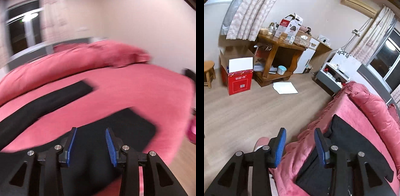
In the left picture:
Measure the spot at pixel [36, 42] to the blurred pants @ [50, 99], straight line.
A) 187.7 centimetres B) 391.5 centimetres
A
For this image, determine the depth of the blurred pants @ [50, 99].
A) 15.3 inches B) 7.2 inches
A
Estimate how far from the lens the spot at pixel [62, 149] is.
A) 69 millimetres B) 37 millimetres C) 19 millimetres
A
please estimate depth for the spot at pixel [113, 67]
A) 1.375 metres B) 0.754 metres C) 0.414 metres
B
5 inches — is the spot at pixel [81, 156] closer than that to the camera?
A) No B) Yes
A
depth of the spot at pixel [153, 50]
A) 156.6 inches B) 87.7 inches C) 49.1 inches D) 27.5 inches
C
